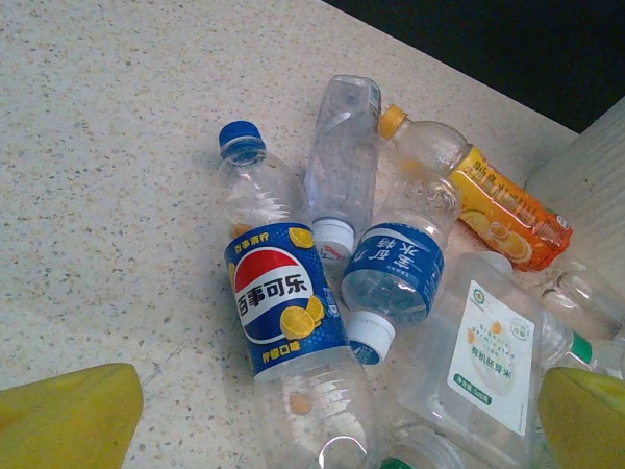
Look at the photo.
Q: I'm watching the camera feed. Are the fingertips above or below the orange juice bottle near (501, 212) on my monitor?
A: Below.
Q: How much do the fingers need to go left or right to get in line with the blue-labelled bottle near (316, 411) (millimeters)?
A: Left by 11 mm.
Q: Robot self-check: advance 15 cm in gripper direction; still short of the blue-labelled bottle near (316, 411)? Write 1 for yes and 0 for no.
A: 0
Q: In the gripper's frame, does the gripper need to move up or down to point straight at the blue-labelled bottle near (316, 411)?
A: Down.
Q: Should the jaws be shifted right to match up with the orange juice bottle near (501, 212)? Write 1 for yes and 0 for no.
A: 1
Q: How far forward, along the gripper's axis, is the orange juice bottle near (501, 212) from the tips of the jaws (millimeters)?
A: Around 266 mm.
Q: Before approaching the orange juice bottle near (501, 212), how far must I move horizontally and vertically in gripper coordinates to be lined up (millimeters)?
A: Right by 143 mm and down by 70 mm.
